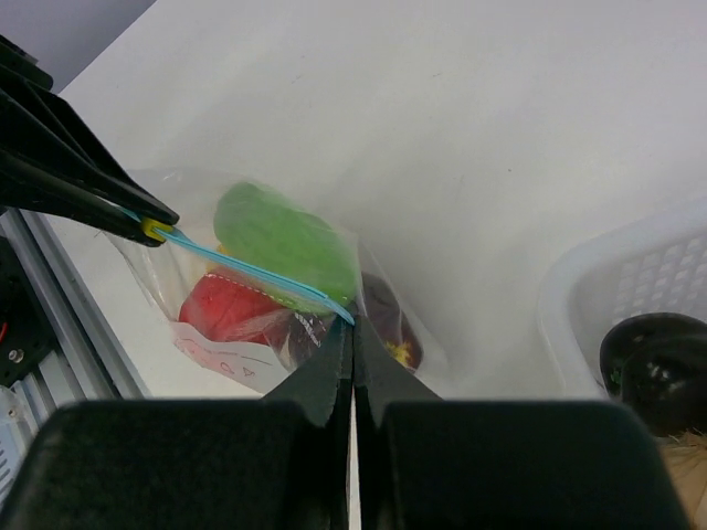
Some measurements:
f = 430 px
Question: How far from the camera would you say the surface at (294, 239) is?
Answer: About 21.6 centimeters

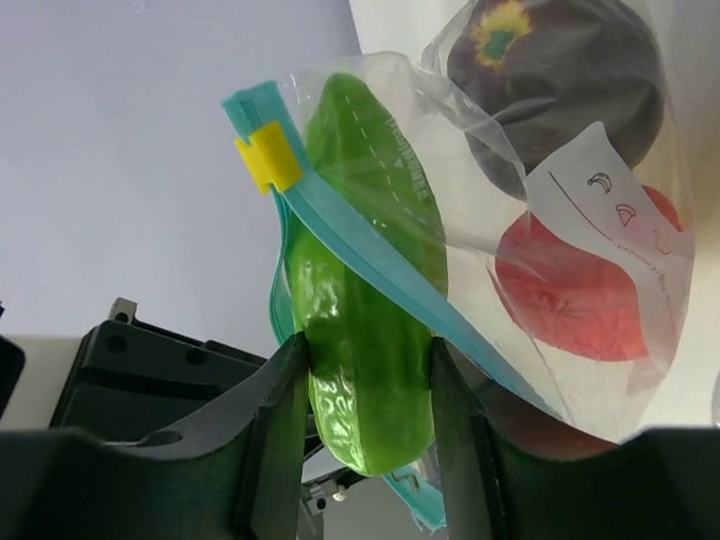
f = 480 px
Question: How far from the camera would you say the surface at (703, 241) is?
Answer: About 23.0 centimeters

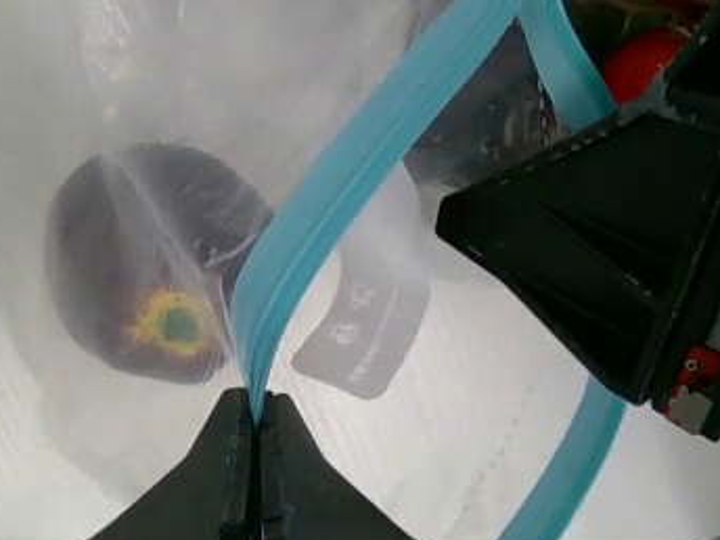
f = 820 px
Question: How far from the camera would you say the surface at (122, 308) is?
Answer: About 31.8 centimeters

